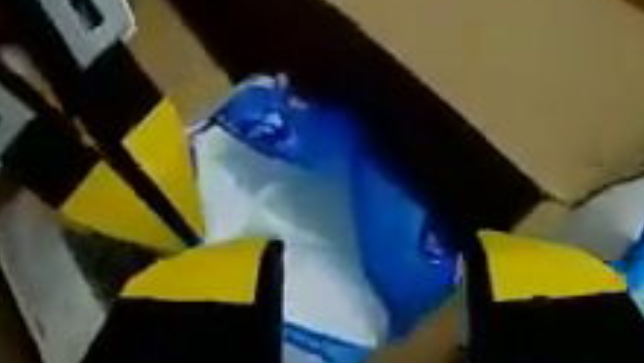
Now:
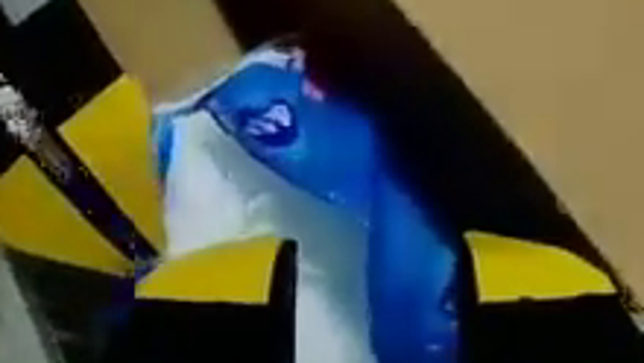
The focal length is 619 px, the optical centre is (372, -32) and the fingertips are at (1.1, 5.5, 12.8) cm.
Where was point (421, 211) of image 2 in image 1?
[396, 180]
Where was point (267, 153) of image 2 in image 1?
[270, 149]
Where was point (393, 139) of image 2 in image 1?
[369, 131]
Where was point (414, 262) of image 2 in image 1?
[393, 216]
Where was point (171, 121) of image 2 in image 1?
[193, 138]
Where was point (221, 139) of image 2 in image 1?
[230, 145]
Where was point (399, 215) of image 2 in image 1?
[378, 185]
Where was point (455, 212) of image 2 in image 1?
[424, 178]
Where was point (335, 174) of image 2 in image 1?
[323, 161]
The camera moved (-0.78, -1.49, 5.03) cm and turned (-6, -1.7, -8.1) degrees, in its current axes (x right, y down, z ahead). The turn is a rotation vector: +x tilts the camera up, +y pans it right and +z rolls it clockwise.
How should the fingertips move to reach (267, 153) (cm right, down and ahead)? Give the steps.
Same point in image 1: (270, 149)
Lens distortion: small
With the camera's turn undone = (270, 149) rotated by (6, 1.7, 8.1) degrees = (272, 66)
Parallax in y = 66 - 153 = -87 px
Pixels from centre = 66 - (-32) = 98 px
Depth = (focal length * move down - pixels from centre * move ahead) / parallax = (619 * (-1.49) - 98 * 5.03) / (-87) = (-922.31 - 492.94) / (-87) = -1415.25 / (-87) = 16.3 cm
Right of the camera: about -2.9 cm
Down from the camera: about 5.1 cm
From the fingertips = (right, down, depth) - fingertips = (-2.9, 5.1, 16.3) - (1.1, 5.5, 12.8) = (-4.0, -0.4, 3.5) cm
Between the fingers? no
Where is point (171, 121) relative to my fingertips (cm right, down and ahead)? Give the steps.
Same point in image 1: (193, 138)
Lens distortion: large, but it mostly cancels out here
With the camera's turn undone = (193, 138) rotated by (6, 1.7, 8.1) degrees = (199, 44)
Parallax in y = 44 - 121 = -77 px
Pixels from centre = 44 - (-32) = 76 px
Depth = (focal length * move down - pixels from centre * move ahead) / parallax = (619 * (-1.49) - 76 * 5.03) / (-77) = (-922.31 - 382.28) / (-77) = -1304.59 / (-77) = 16.9 cm
Right of the camera: about -5.8 cm
Down from the camera: about 4.5 cm
From the fingertips = (right, down, depth) - fingertips = (-5.8, 4.5, 16.9) - (1.1, 5.5, 12.8) = (-6.9, -1.0, 4.1) cm
Between the fingers? no
